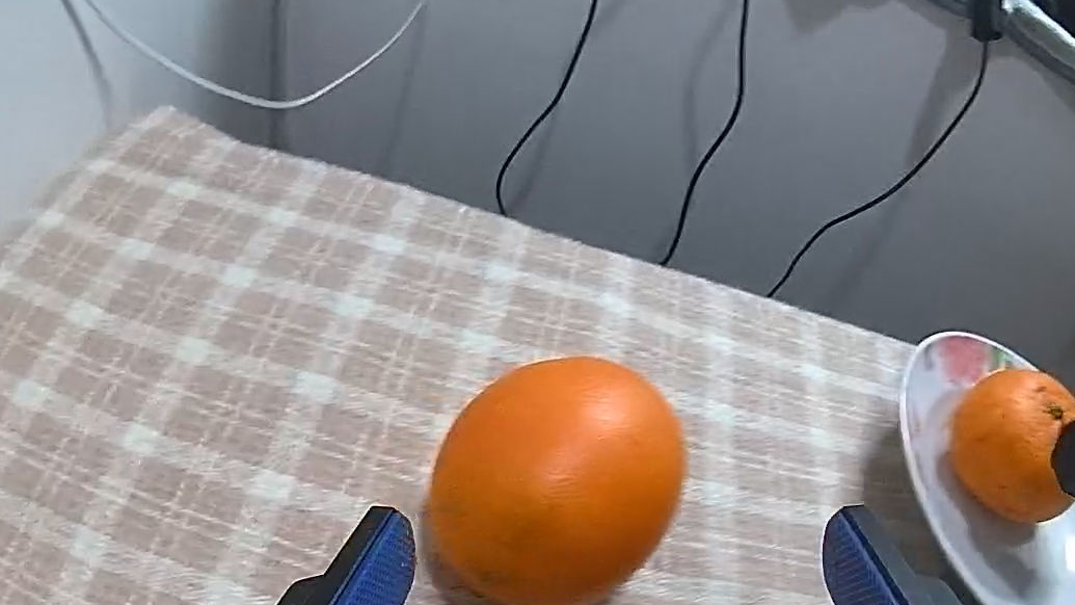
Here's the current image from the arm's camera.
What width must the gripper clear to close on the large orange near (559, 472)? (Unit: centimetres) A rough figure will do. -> 6 cm
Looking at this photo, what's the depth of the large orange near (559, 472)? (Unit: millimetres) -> 143 mm
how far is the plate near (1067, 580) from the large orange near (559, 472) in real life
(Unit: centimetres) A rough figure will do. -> 26 cm
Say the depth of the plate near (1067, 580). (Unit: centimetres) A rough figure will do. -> 24 cm
